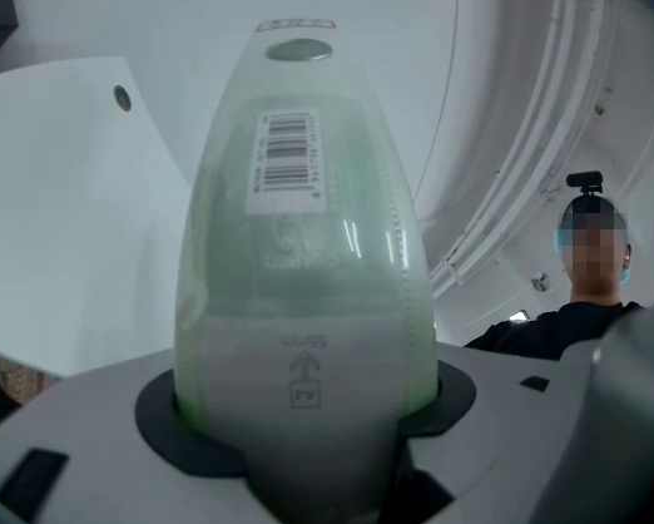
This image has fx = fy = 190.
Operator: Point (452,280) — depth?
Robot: roughly 199.7 cm
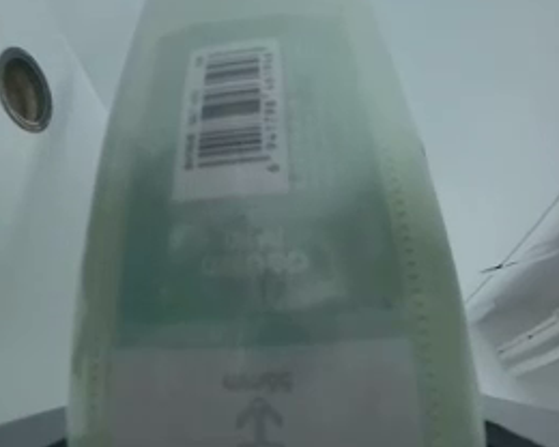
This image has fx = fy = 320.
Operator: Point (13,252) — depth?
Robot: roughly 30.8 cm
